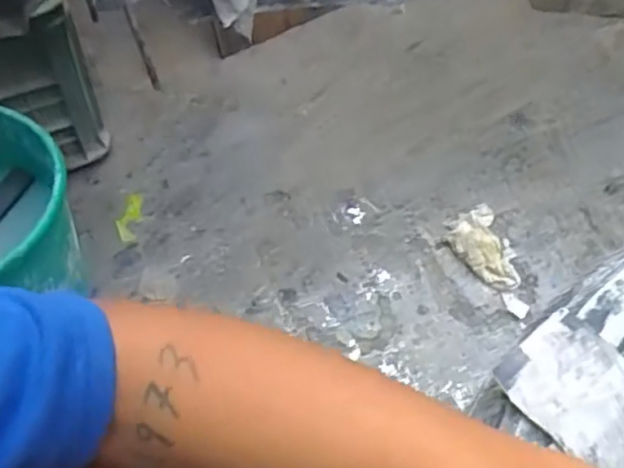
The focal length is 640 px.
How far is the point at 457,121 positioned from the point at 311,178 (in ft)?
0.951

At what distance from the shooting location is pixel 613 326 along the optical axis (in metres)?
0.376

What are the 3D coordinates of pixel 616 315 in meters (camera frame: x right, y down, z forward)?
(0.186, 0.050, 0.382)

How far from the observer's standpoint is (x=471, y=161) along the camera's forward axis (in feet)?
3.463

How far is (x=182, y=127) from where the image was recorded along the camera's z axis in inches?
42.26

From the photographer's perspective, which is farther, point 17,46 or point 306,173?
point 306,173

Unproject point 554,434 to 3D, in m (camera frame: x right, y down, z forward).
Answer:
(0.128, 0.106, 0.332)

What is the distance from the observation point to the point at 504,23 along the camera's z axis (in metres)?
1.337

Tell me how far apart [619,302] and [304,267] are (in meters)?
0.591

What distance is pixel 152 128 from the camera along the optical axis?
1.057 meters

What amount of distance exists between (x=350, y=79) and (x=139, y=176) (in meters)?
0.402

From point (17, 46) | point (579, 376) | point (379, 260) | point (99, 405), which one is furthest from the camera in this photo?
point (379, 260)

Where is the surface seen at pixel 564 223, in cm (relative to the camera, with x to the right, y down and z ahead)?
(40.7, -1.7, 101.2)

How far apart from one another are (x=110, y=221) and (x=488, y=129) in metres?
0.645

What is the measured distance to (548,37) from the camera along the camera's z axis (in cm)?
131.5

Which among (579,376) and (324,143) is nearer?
(579,376)

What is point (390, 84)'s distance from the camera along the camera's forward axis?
1131 millimetres

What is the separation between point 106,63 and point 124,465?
108.6 cm

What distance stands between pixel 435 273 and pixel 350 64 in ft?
1.450

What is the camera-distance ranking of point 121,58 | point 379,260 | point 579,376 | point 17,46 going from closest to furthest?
point 579,376, point 17,46, point 379,260, point 121,58

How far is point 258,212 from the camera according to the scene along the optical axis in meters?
0.978

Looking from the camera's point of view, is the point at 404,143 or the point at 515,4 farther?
the point at 515,4

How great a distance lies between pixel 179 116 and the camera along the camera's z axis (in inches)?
42.02
